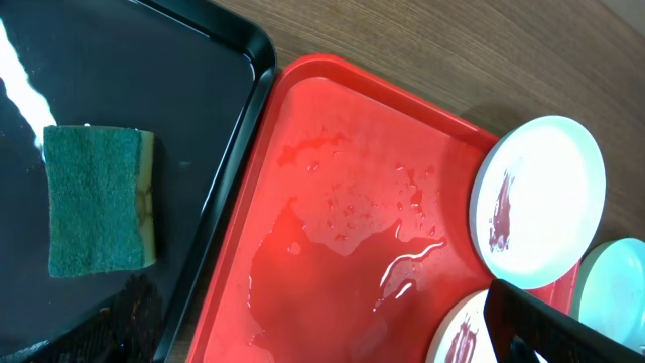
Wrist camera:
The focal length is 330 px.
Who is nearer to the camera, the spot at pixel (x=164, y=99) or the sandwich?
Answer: Sandwich not visible
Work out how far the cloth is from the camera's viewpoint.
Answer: Not in the image
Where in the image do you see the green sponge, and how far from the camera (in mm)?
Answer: (x=99, y=200), 201 mm
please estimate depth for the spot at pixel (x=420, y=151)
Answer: 315 mm
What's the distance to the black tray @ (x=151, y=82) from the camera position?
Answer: 230 mm
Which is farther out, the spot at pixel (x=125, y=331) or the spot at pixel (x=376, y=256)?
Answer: The spot at pixel (x=376, y=256)
